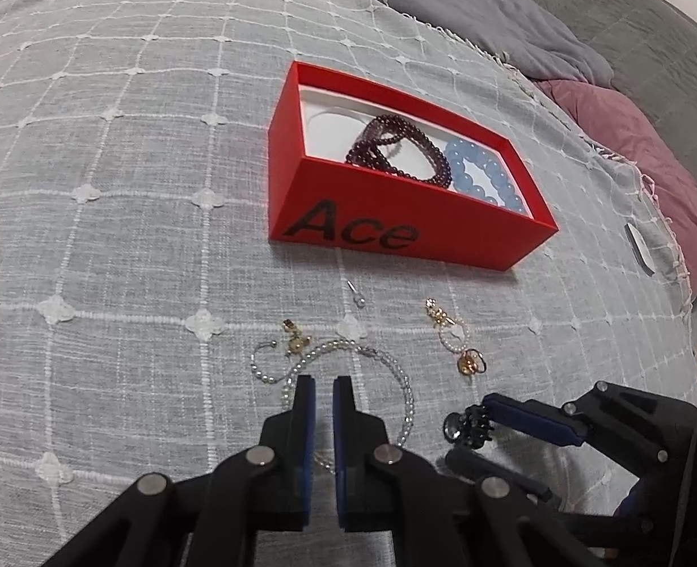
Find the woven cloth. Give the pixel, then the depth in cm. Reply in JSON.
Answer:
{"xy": [84, 181], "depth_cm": 14.7}

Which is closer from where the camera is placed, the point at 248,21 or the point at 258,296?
the point at 258,296

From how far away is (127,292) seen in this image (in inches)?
5.27

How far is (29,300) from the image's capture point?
109 mm

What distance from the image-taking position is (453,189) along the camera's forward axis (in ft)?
0.667

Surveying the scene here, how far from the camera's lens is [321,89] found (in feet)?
0.619

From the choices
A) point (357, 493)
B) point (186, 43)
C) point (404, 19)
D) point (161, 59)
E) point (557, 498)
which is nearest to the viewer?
point (357, 493)

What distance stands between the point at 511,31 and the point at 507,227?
973mm

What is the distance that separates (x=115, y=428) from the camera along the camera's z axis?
10.6cm

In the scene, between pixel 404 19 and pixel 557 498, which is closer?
pixel 557 498

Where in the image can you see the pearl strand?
(399, 374)

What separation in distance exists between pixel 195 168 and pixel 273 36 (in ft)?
0.736

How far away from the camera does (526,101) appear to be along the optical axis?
1.603ft

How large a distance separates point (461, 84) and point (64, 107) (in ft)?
1.426

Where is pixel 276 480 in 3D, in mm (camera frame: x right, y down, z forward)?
(-16, 46, 71)

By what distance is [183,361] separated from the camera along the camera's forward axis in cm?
13.2

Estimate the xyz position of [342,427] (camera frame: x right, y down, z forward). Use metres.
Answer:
(-0.001, 0.038, 0.087)

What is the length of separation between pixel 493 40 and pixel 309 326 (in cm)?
83.5

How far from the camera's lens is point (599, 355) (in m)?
0.255
